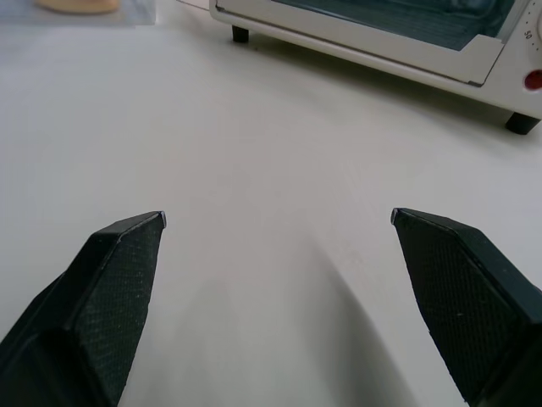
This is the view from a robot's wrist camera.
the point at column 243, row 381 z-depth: 3.9 in
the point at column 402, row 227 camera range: 3.9 in
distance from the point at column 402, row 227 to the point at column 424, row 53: 8.2 in
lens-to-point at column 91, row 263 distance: 2.6 in
